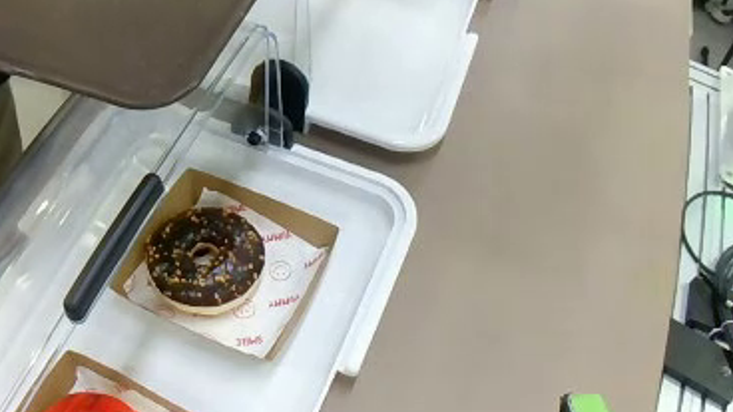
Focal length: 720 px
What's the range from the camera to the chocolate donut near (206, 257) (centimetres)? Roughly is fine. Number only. 56
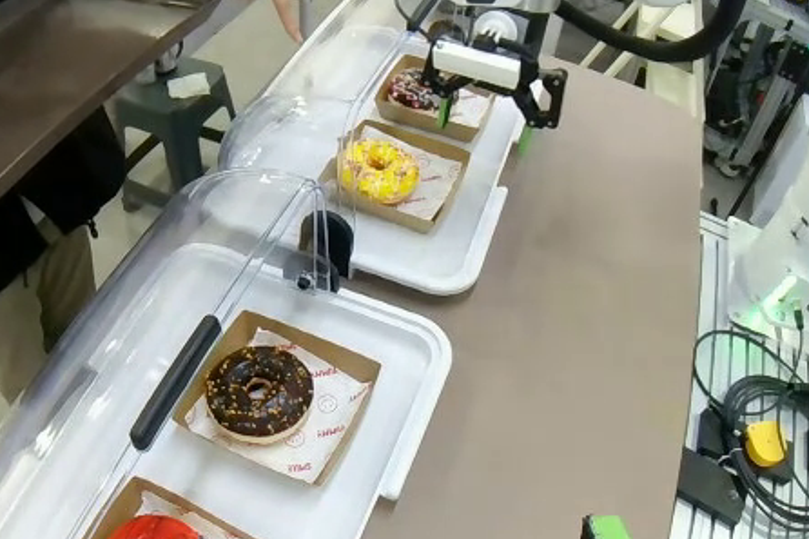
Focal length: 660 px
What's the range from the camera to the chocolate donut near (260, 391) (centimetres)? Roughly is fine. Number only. 56
